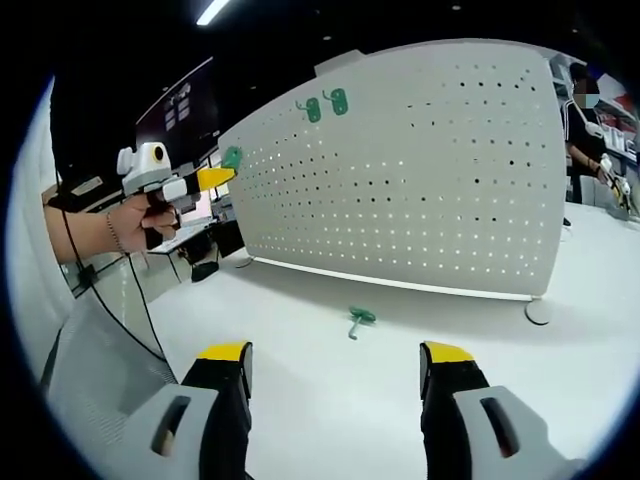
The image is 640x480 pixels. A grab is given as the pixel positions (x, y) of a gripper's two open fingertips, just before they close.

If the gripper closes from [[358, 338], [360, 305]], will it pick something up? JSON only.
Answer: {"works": true}

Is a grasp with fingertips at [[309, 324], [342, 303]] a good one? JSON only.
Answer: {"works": false, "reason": "misses"}

